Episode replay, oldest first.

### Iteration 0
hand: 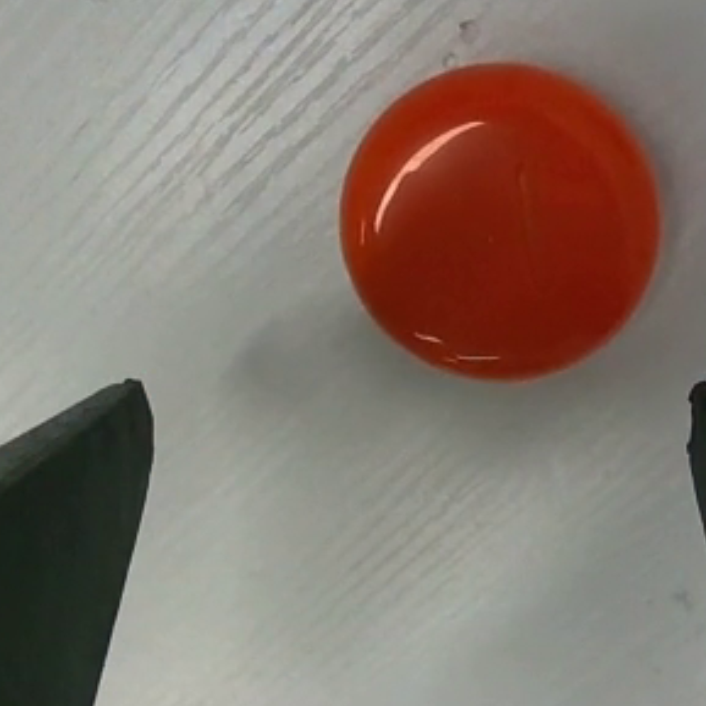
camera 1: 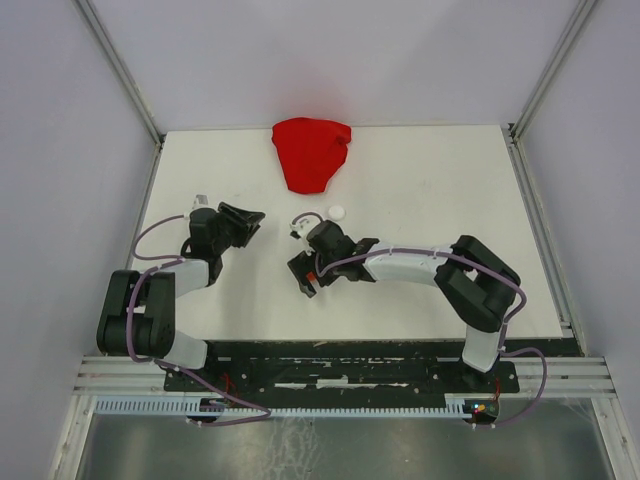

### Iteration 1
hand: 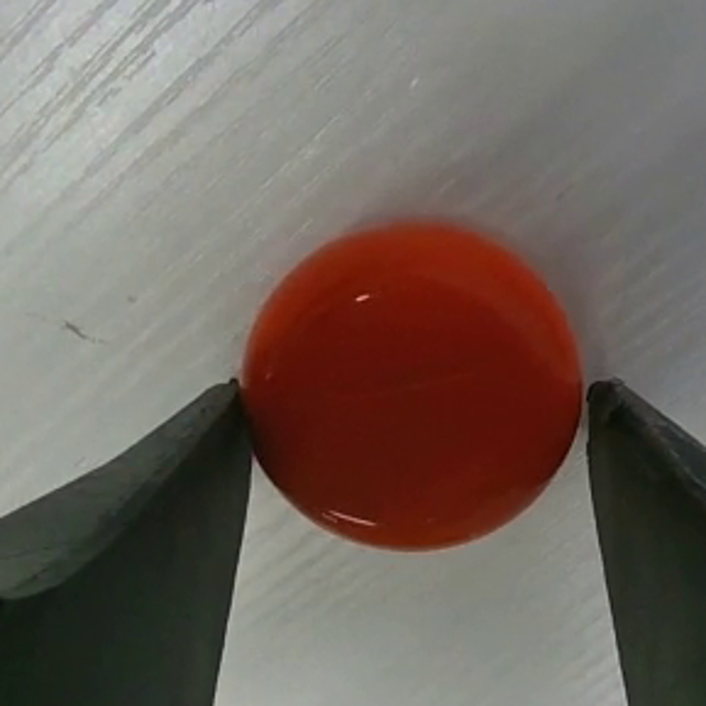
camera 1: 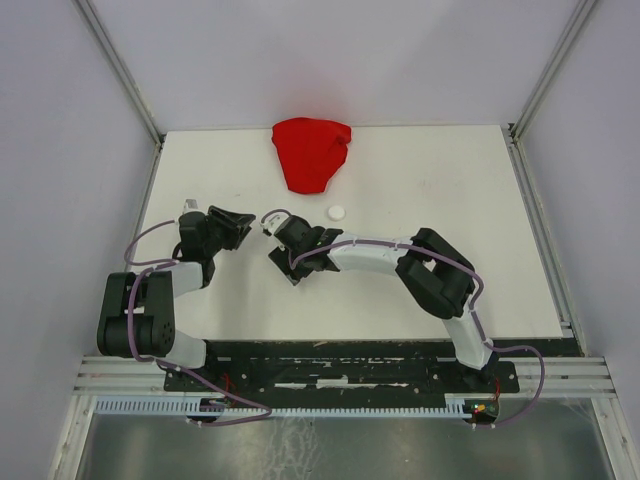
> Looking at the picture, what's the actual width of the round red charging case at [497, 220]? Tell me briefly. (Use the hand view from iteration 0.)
About 1.9 in.
